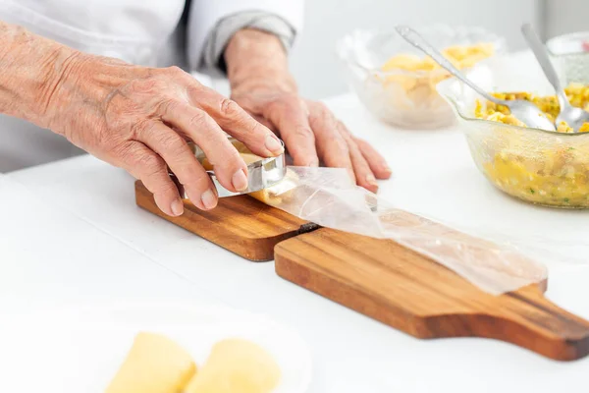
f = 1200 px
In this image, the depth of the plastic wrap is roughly 85.2 centimetres.
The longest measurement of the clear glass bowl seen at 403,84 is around 15.0 centimetres.
